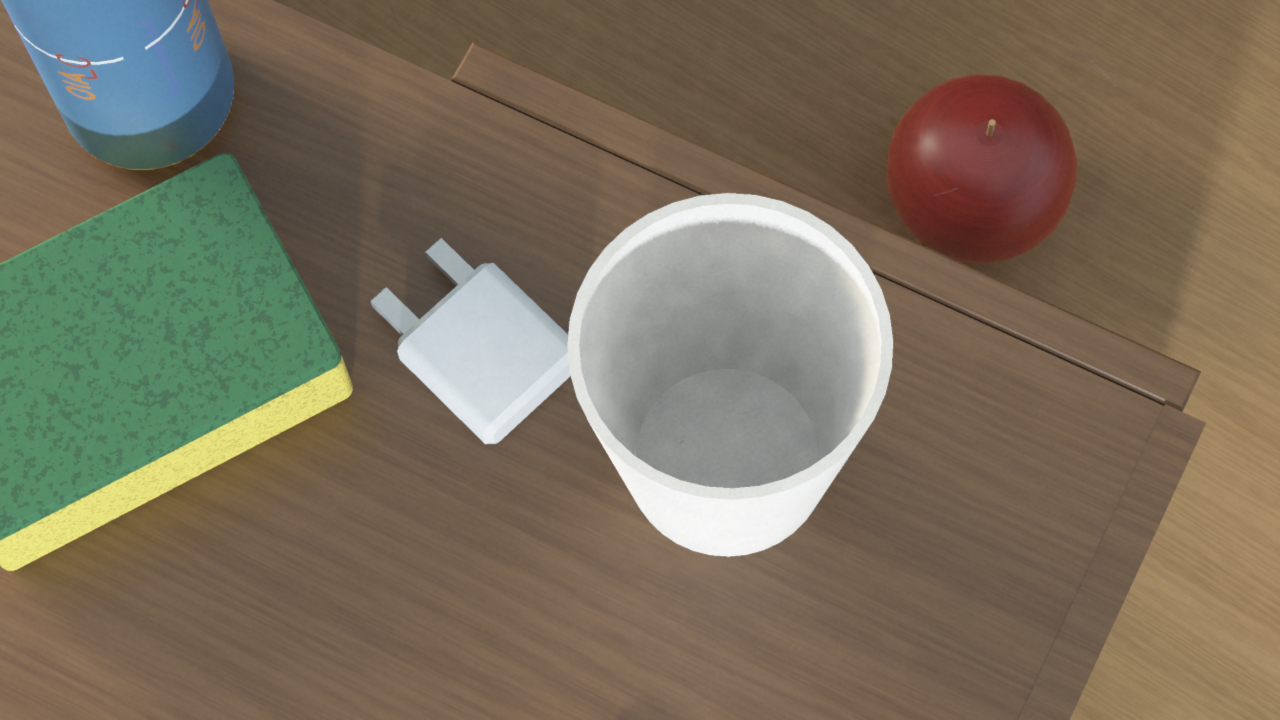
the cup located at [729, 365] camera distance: 32.2 in
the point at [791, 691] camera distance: 31.2 in
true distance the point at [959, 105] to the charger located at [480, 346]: 12.4 in
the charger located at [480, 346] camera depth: 32.0 in
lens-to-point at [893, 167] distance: 42.4 in
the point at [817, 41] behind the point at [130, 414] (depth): 14.0 in
